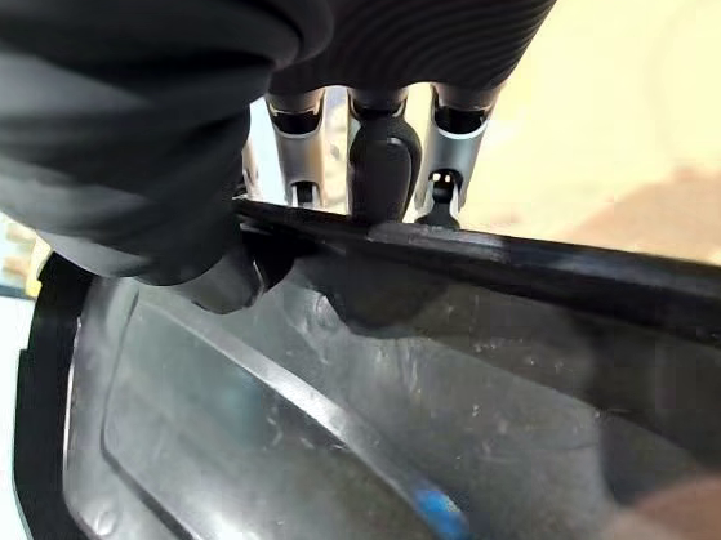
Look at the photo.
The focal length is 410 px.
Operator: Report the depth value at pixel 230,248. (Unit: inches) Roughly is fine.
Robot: 4 in
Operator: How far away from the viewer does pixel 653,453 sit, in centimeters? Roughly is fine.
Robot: 9 cm
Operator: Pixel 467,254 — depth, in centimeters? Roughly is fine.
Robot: 9 cm
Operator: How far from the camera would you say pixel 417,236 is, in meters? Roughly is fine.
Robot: 0.10 m
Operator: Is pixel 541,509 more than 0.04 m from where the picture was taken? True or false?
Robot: True
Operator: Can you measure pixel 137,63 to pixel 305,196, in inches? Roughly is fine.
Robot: 3 in
